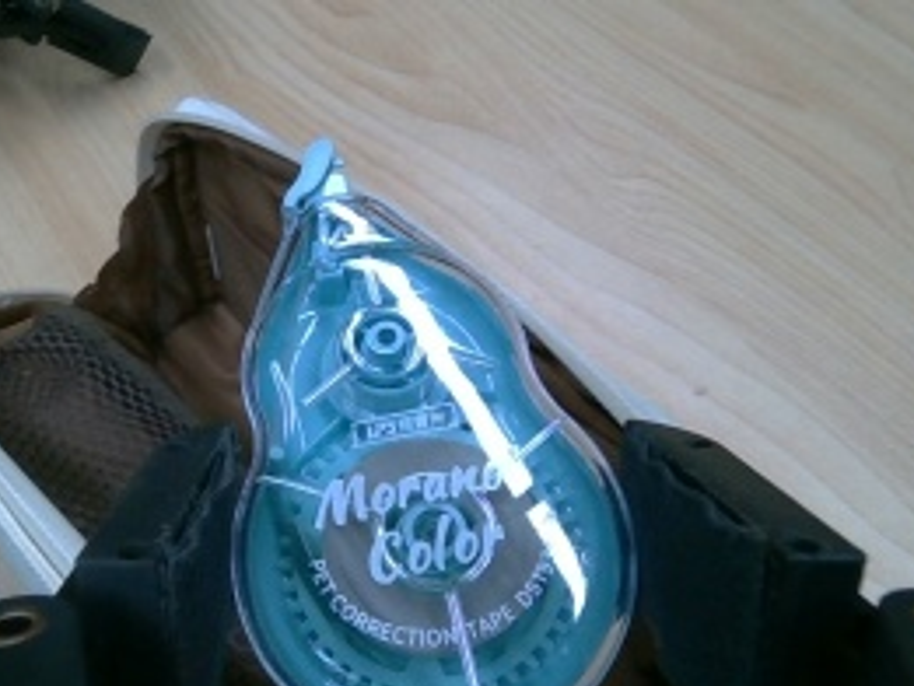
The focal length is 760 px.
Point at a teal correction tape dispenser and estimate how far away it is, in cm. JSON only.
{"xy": [428, 526], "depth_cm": 8.0}
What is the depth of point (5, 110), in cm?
35.7
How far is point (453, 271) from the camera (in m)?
0.092
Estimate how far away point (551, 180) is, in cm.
30.1
